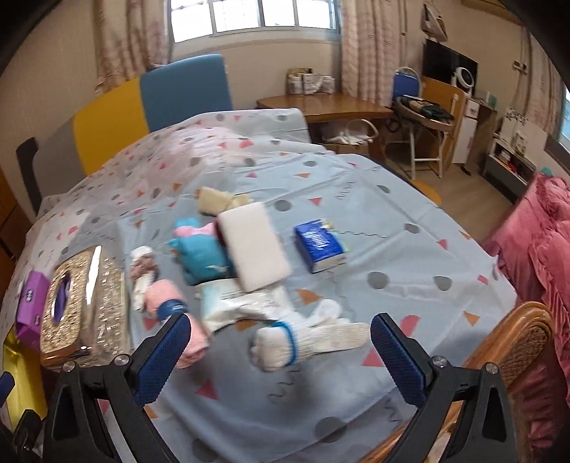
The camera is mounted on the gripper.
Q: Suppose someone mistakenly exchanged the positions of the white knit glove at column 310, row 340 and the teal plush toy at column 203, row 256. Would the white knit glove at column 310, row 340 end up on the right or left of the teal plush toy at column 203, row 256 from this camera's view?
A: left
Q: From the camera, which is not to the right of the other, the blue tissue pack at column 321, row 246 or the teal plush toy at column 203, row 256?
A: the teal plush toy
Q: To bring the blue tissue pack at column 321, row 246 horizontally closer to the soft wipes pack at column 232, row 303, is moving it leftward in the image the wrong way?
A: no
